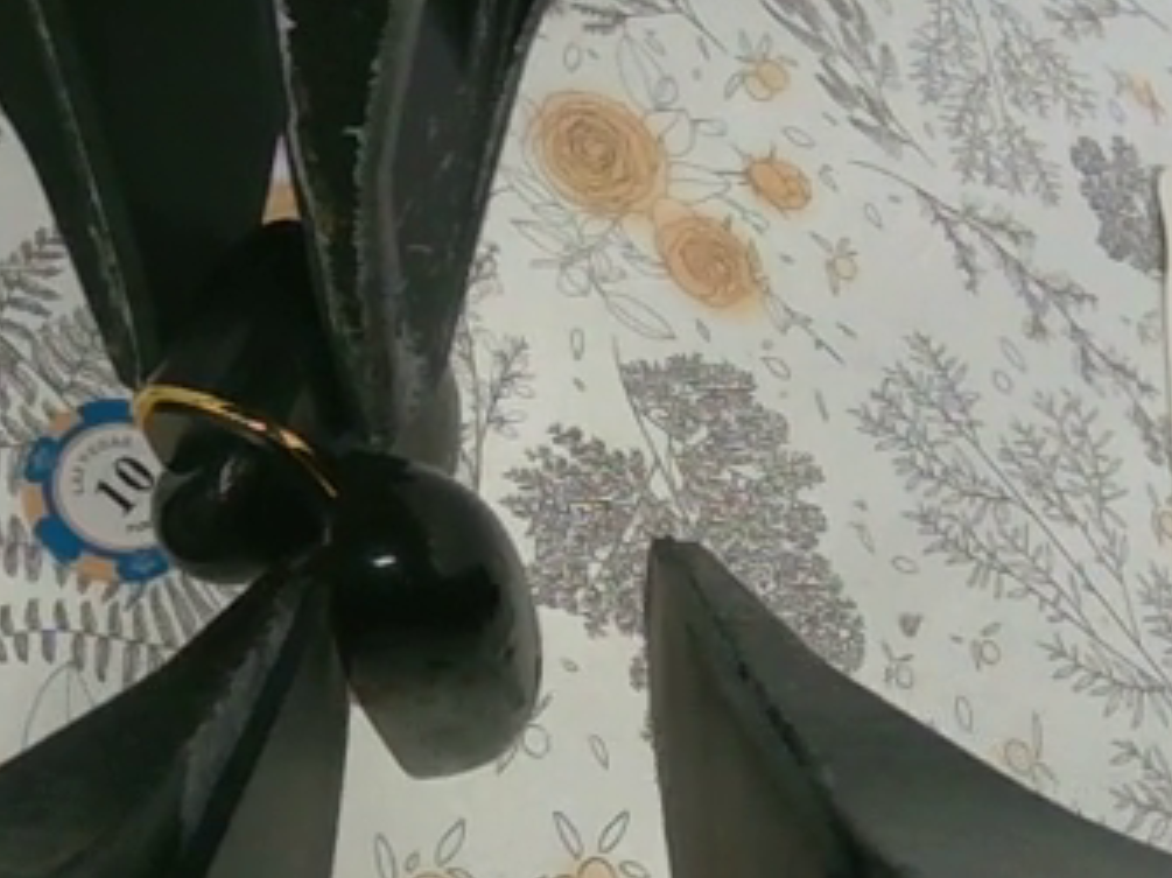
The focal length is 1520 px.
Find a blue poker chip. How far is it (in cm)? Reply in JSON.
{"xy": [82, 477], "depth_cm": 30.8}
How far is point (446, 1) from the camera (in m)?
0.137
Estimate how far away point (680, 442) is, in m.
0.373
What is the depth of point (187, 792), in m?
0.087
